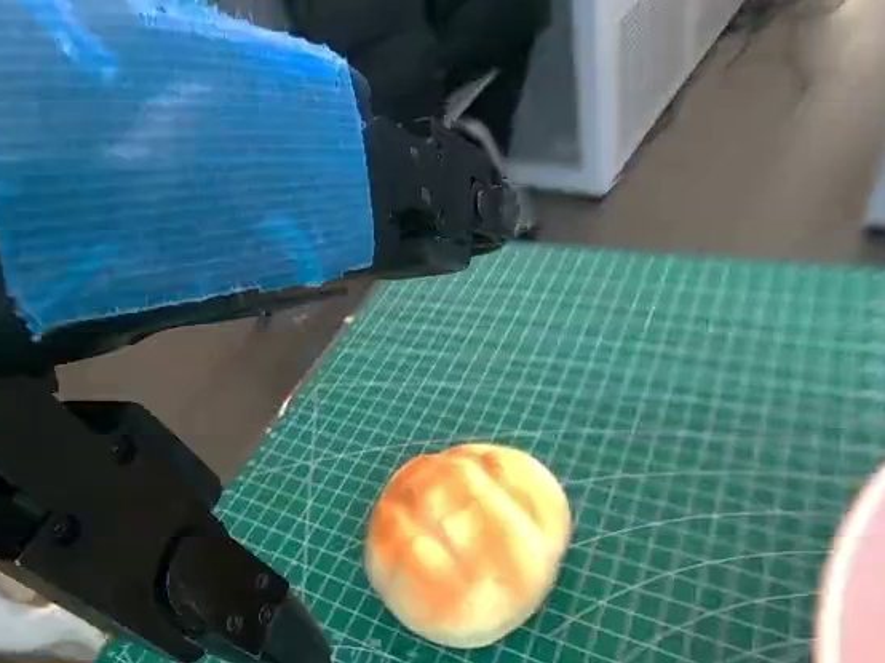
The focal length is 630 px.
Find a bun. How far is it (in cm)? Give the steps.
Pixel: (472, 542)
Endpoints: (418, 635), (512, 448)
Size in the image = √((512 − 418)² + (635 − 448)²) = 209 px
True size ≈ 7.6 cm
Distance from the camera = focal length × true size / size in the image = 630 × 7.6 / 209 = 22.9 cm
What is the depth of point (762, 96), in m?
1.514
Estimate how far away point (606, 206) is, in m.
1.371
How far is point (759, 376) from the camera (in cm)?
28.6
